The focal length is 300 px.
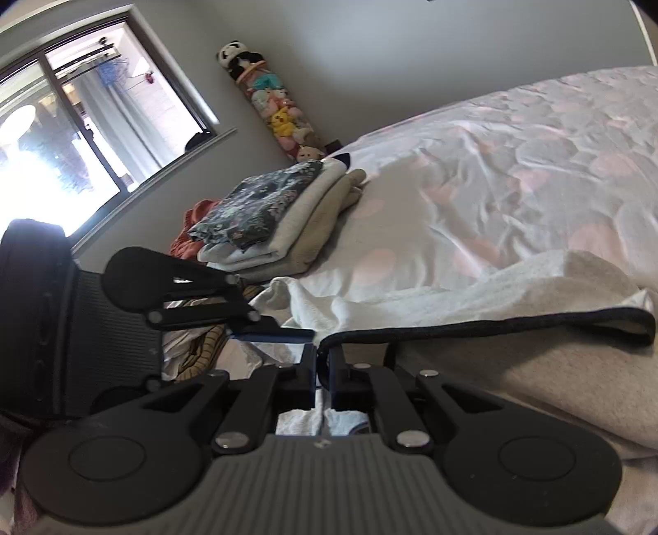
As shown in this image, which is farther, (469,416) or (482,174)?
(482,174)

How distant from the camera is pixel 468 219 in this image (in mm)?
371

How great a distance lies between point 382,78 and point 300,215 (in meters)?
1.598

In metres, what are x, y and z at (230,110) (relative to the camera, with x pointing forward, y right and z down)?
(1.852, -0.648, -1.155)

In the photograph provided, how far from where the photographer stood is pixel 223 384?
80mm

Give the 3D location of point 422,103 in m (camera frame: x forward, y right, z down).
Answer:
(1.589, 0.595, -1.046)

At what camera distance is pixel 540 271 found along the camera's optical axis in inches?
7.49

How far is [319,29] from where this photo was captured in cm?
148.6

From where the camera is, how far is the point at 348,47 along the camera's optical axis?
1517mm

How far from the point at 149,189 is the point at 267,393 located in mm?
1865

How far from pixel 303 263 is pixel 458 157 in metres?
0.365

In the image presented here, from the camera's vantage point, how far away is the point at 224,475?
4.5 centimetres

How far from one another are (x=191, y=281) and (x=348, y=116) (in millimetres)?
2074

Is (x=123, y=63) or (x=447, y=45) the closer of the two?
(x=447, y=45)

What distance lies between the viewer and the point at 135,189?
1.457 metres

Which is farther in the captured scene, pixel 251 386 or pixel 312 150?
pixel 312 150

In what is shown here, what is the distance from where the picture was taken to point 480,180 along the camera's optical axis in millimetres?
425
